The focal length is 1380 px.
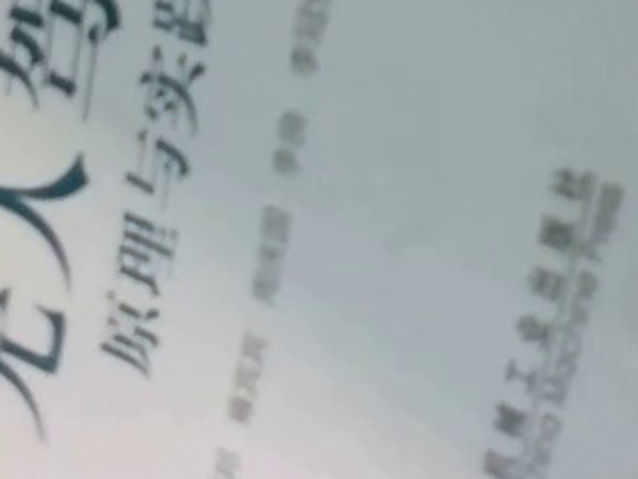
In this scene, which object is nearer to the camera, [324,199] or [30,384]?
[324,199]

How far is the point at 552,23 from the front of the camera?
10.4cm

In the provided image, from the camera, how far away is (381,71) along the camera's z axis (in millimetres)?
111

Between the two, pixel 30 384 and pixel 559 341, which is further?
pixel 30 384

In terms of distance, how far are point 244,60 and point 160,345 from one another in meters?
0.029

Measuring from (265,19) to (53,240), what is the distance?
0.111 feet

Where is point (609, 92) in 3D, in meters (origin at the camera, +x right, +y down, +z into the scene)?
(0.022, -0.011, 0.103)

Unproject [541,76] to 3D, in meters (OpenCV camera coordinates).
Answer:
(0.017, -0.012, 0.105)

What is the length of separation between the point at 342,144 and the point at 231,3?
16 millimetres

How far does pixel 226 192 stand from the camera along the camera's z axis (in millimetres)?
122

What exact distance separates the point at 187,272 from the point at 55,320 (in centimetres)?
1.8

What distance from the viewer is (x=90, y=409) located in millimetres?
137

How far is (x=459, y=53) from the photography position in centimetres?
10.8

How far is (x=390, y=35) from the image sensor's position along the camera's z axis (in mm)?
110

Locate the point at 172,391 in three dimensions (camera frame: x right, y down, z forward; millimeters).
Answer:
(-14, 14, 131)

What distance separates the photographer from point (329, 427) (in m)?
0.123

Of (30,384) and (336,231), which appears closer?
(336,231)

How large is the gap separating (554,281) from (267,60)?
3.0cm

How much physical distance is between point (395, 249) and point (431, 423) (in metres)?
0.015

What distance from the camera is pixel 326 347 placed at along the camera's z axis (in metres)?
0.121

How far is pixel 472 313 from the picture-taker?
0.371 feet
